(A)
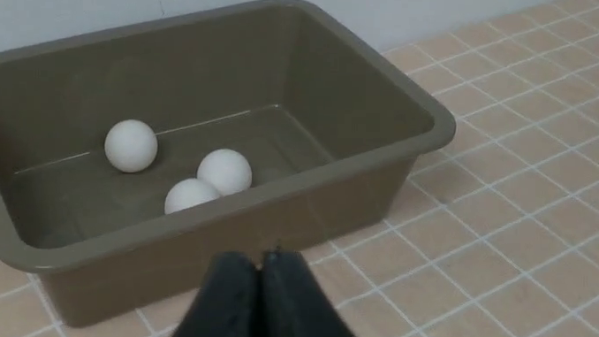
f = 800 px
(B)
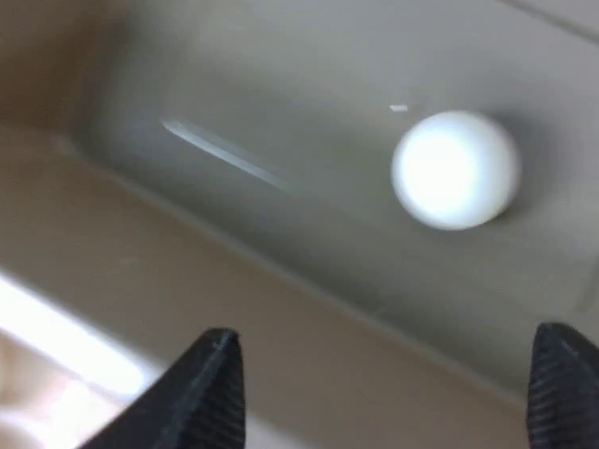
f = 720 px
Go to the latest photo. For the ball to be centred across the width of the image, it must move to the left.
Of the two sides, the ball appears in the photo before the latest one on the left.
